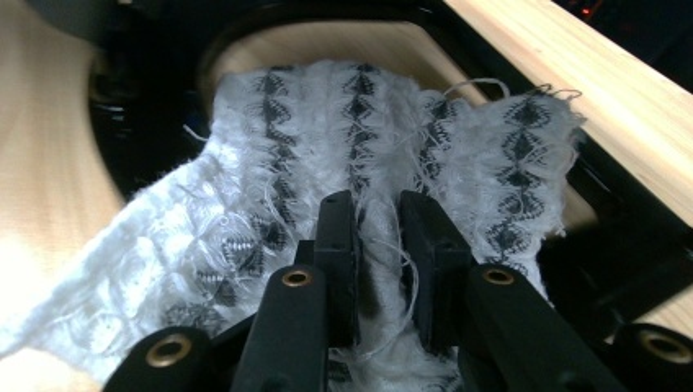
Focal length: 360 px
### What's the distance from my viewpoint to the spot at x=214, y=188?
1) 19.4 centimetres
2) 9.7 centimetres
2)

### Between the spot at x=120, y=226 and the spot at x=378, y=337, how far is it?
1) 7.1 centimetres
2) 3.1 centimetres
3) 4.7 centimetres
1)

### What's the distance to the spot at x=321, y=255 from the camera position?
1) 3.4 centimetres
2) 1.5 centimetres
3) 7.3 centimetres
3)

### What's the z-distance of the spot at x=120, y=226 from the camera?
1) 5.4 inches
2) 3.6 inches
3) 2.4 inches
2)

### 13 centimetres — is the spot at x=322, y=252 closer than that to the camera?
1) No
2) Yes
2)

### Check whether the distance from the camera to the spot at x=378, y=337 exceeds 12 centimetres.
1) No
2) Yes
1)

